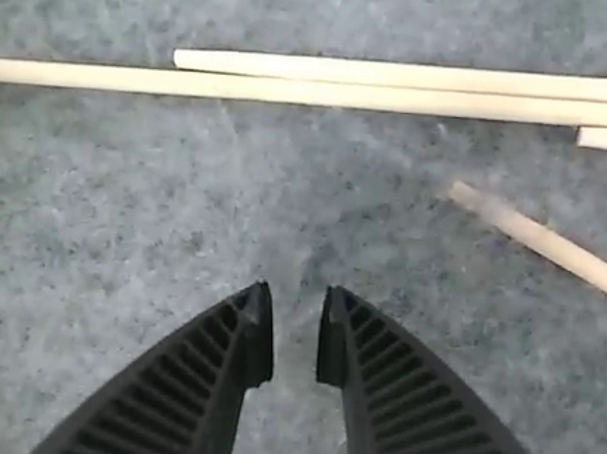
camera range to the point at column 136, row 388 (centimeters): 9.7
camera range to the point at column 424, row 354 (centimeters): 10.9
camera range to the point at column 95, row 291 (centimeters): 15.6
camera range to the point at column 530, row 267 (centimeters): 14.3
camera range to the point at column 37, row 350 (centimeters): 15.6
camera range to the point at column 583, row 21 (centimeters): 14.6
